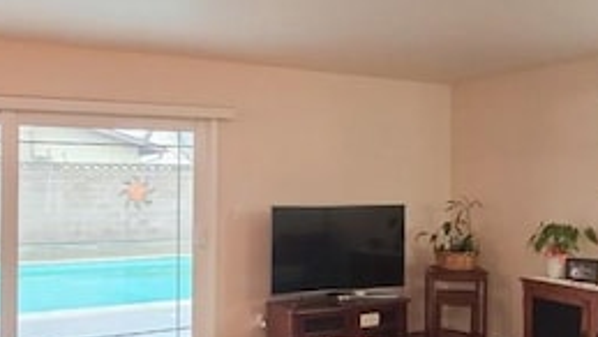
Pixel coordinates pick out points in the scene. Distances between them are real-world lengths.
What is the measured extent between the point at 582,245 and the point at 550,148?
0.80 meters

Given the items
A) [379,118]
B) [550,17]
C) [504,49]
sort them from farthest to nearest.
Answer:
1. [379,118]
2. [504,49]
3. [550,17]

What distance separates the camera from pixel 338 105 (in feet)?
18.7

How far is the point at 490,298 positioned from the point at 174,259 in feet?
8.88

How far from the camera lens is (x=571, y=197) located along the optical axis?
5.02 metres

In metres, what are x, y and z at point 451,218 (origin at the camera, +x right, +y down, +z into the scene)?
(1.40, 0.47, 6.12)

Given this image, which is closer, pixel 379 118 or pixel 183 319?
pixel 183 319

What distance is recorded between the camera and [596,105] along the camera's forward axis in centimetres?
487

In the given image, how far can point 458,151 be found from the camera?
6.13m

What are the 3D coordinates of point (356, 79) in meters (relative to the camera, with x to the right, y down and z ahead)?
(0.49, -0.73, 5.78)

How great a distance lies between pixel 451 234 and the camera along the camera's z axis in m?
5.93

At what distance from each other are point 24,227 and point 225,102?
5.59 ft

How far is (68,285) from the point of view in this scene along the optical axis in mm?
4610

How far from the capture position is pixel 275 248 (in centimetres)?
501

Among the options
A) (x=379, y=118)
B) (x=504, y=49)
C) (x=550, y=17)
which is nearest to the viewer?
(x=550, y=17)

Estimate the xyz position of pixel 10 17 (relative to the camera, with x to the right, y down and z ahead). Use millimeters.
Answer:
(-1602, -823, 3850)

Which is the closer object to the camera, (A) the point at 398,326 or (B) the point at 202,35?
(B) the point at 202,35

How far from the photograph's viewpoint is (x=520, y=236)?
214 inches

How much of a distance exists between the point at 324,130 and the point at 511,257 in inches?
73.9

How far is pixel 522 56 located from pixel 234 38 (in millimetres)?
2099

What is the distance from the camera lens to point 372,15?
382 cm

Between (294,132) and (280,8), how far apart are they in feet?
6.21
